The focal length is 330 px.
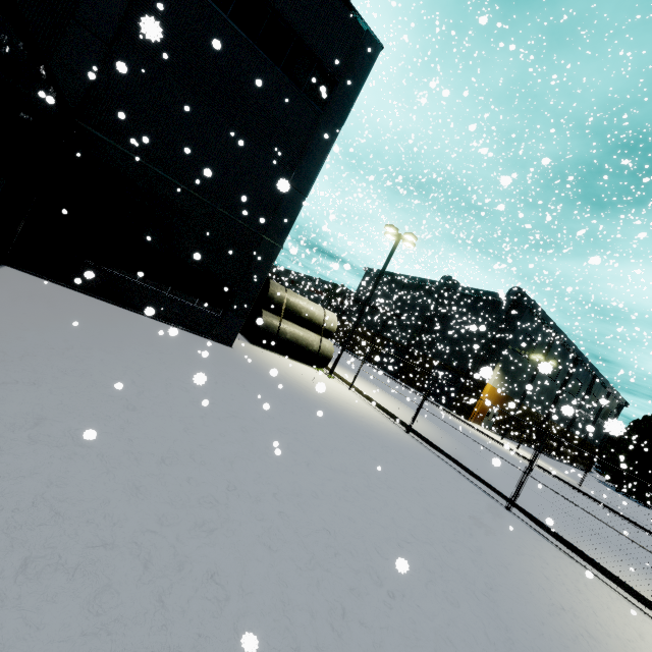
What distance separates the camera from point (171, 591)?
3125 mm

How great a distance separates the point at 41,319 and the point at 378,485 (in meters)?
8.96

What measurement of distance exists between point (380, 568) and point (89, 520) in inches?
158

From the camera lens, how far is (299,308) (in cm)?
2003

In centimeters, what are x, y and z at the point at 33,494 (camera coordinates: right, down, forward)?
(-303, 174, 337)

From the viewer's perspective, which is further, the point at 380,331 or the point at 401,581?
the point at 380,331

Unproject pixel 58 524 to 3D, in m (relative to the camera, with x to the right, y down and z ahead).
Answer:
(-2.64, 1.95, 3.21)

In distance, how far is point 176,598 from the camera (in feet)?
10.1

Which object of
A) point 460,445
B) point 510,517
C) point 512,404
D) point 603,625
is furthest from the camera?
point 460,445

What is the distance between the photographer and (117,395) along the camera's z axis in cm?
607

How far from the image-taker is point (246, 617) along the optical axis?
3.22m

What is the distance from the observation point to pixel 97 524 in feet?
11.2

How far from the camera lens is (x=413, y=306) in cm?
5128

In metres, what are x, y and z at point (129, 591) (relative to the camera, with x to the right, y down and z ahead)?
(-1.77, 2.39, 2.94)

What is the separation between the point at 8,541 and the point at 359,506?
527 centimetres

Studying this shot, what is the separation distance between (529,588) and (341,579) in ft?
16.4

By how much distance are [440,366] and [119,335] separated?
40724 millimetres

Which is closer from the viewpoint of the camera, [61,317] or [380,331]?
[61,317]

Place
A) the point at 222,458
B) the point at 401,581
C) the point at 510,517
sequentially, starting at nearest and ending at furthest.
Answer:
the point at 401,581 < the point at 222,458 < the point at 510,517

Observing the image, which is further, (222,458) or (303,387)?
(303,387)

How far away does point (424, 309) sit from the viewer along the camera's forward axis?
162ft

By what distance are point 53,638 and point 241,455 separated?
12.4 ft

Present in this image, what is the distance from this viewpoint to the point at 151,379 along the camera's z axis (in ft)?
24.5
